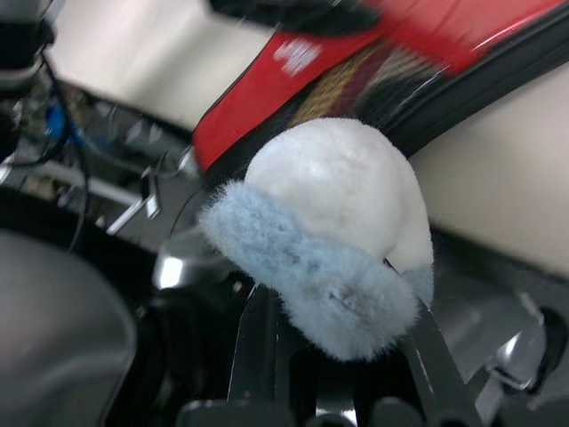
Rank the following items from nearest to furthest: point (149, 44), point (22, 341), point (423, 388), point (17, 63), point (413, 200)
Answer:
point (423, 388) < point (413, 200) < point (22, 341) < point (17, 63) < point (149, 44)

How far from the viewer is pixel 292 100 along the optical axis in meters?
0.178

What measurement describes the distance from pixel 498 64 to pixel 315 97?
7.6cm

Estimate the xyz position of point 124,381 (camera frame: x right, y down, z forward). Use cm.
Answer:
(-7.7, 8.3, 17.1)

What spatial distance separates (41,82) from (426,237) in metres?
0.309

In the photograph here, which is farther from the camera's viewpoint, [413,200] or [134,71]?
[134,71]

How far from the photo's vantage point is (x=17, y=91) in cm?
25.9

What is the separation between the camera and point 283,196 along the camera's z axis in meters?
0.067

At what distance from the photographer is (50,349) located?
154mm

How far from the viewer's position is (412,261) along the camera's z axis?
0.083 meters

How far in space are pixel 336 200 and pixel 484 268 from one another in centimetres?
11.6

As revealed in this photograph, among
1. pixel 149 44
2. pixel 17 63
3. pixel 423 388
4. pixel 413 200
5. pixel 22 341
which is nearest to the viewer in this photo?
pixel 423 388

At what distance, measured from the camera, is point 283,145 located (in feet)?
0.254

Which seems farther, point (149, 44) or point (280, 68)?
point (149, 44)

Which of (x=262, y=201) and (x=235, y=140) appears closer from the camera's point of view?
(x=262, y=201)

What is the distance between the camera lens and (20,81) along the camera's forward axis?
253mm

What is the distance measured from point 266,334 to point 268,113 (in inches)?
5.76

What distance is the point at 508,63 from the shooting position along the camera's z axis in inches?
5.11

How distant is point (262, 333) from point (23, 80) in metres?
0.293

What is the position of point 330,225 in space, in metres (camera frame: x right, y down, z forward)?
(0.009, 0.002, 0.065)

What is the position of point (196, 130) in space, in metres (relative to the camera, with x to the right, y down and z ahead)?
(-0.054, -0.054, 0.228)

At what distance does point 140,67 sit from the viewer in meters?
0.379
